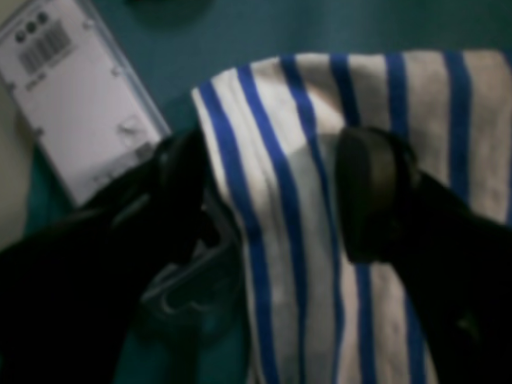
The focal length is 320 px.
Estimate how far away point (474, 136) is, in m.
0.112
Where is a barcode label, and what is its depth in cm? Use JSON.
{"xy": [45, 47], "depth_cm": 13.0}
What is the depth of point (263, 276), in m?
0.120
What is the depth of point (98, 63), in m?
0.127
